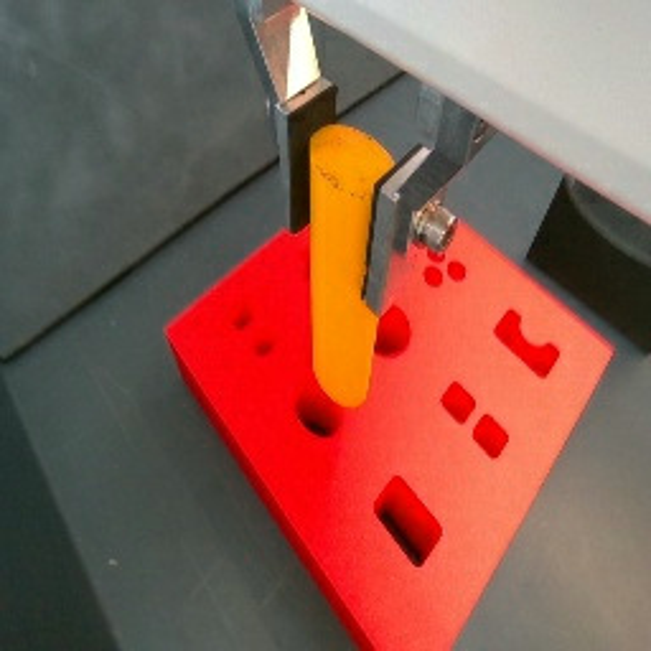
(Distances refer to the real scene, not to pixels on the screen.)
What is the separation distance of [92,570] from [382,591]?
0.608 feet

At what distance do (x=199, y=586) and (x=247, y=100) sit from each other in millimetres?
342

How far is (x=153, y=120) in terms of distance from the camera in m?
0.367

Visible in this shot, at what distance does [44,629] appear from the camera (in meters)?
0.195

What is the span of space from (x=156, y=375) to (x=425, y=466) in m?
0.214

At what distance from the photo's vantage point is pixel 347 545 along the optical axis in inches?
8.60

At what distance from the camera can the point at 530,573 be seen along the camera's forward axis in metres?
0.260

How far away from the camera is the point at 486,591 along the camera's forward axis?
256 mm

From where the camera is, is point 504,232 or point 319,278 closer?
point 319,278

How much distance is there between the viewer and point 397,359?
0.894 ft

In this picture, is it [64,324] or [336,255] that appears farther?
[64,324]

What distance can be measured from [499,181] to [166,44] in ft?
1.173

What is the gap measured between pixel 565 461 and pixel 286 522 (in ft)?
0.700

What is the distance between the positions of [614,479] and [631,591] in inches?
2.25

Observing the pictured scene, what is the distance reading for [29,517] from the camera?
0.238m

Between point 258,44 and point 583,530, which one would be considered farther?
point 583,530

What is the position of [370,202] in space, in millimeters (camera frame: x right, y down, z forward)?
(16, -30, 124)

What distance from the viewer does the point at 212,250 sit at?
381mm

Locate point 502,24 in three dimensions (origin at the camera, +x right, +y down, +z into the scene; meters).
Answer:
(0.029, -0.036, 0.063)

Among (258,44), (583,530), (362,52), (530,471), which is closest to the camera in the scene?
(258,44)

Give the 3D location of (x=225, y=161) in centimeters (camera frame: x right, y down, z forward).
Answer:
(-9.4, -12.7, 40.4)

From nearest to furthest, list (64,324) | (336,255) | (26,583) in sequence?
(336,255)
(26,583)
(64,324)

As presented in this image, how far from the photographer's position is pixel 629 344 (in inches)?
13.49
